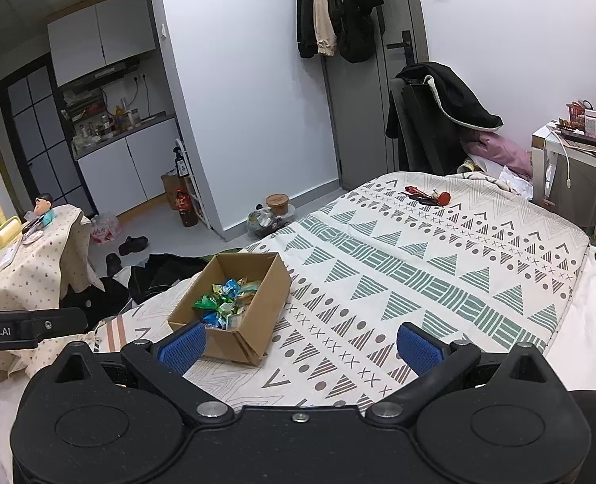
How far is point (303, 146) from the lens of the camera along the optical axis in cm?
187.1

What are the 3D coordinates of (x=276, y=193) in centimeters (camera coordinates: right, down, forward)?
(-13.8, -31.3, 188.3)

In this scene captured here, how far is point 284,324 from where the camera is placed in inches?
21.55

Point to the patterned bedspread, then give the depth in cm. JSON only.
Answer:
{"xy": [432, 276], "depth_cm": 55.5}

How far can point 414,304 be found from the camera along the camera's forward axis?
504 mm

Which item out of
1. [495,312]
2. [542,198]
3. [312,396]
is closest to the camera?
[312,396]

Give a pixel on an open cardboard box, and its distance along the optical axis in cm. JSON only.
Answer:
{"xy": [270, 304], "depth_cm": 51.5}

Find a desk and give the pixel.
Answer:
(571, 157)

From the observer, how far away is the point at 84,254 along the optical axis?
2.869 ft

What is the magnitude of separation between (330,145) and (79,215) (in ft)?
5.46

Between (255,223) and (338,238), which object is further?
(255,223)

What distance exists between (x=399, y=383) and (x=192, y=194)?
1865 mm

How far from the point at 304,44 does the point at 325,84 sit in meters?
0.37

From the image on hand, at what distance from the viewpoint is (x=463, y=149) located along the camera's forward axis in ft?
3.35

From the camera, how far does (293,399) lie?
388 millimetres

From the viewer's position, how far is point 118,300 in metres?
1.30

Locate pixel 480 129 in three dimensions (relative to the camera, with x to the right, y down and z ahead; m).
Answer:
(0.638, -0.400, 0.848)

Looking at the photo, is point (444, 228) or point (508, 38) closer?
point (444, 228)

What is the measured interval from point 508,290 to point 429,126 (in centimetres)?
65.4

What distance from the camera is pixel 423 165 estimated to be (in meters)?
1.01
